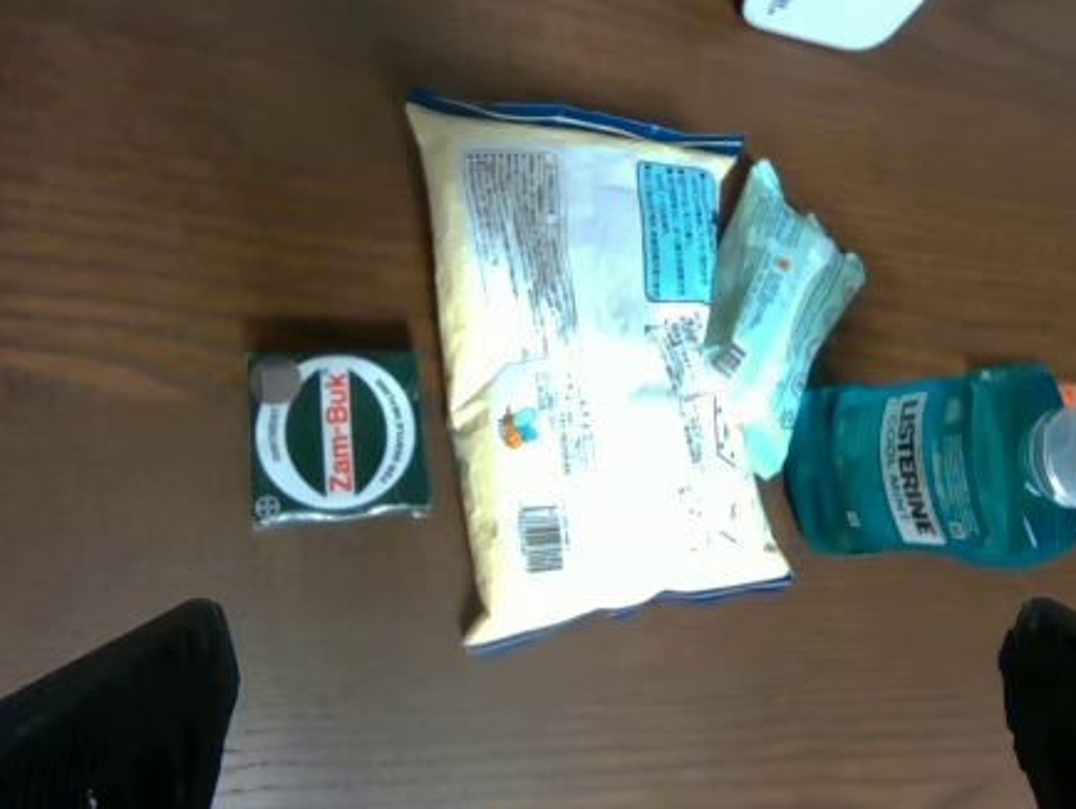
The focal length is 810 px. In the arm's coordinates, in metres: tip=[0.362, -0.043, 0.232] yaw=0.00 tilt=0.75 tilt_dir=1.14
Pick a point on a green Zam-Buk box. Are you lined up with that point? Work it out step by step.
Green Zam-Buk box: pixel (338, 413)
Spot straight below the gripper: (386, 566)
Offset right in the picture ≈ -0.023 m
Offset up in the picture ≈ 0.055 m
Picture right, in the arm's axes = (cos(yaw), sin(yaw)) = (cos(0.00), sin(0.00)) = (1.000, 0.000)
Picture up, in the arm's axes = (-sin(yaw), cos(yaw)) = (0.000, 1.000)
Move = offset right × picture right + offset up × picture up = -0.023 × (1.000, 0.000) + 0.055 × (0.000, 1.000) = (-0.023, 0.055) m
Target = tip + move = (0.362, -0.043) + (-0.023, 0.055) = (0.339, 0.012) m
Distance to move = √((-0.023)² + 0.055²) = 0.060 m
Lined up (within 0.02 m)? 0.060 ≥ 0.02, so no
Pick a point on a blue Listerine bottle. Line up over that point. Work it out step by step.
Blue Listerine bottle: pixel (948, 465)
Spot straight below the gripper: (386, 566)
Offset right in the picture ≈ 0.184 m
Offset up in the picture ≈ 0.039 m
Picture right, in the arm's axes = (cos(yaw), sin(yaw)) = (cos(0.00), sin(0.00)) = (1.000, 0.000)
Picture up, in the arm's axes = (-sin(yaw), cos(yaw)) = (0.000, 1.000)
Move = offset right × picture right + offset up × picture up = 0.184 × (1.000, 0.000) + 0.039 × (0.000, 1.000) = (0.184, 0.039) m
Target = tip + move = (0.362, -0.043) + (0.184, 0.039) = (0.546, -0.004) m
Distance to move = √(0.184² + 0.039²) = 0.188 m
Lined up before the move (within 0.02 m)? 0.188 ≥ 0.02, so no
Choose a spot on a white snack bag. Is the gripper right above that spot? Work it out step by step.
White snack bag: pixel (601, 460)
Spot straight below the gripper: (386, 566)
Offset right in the picture ≈ 0.072 m
Offset up in the picture ≈ 0.041 m
Picture right, in the arm's axes = (cos(yaw), sin(yaw)) = (cos(0.00), sin(0.00)) = (1.000, 0.000)
Picture up, in the arm's axes = (-sin(yaw), cos(yaw)) = (0.000, 1.000)
Move = offset right × picture right + offset up × picture up = 0.072 × (1.000, 0.000) + 0.041 × (0.000, 1.000) = (0.072, 0.041) m
Target = tip + move = (0.362, -0.043) + (0.072, 0.041) = (0.434, -0.002) m
Distance to move = √(0.072² + 0.041²) = 0.083 m
Lined up (within 0.02 m)? 0.083 ≥ 0.02, so no
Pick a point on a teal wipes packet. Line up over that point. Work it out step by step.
Teal wipes packet: pixel (789, 279)
Spot straight below the gripper: (386, 566)
Offset right in the picture ≈ 0.162 m
Offset up in the picture ≈ 0.125 m
Picture right, in the arm's axes = (cos(yaw), sin(yaw)) = (cos(0.00), sin(0.00)) = (1.000, 0.000)
Picture up, in the arm's axes = (-sin(yaw), cos(yaw)) = (0.000, 1.000)
Move = offset right × picture right + offset up × picture up = 0.162 × (1.000, 0.000) + 0.125 × (0.000, 1.000) = (0.162, 0.125) m
Target = tip + move = (0.362, -0.043) + (0.162, 0.125) = (0.524, 0.082) m
Distance to move = √(0.162² + 0.125²) = 0.205 m
Lined up before the move (within 0.02 m)? 0.205 ≥ 0.02, so no
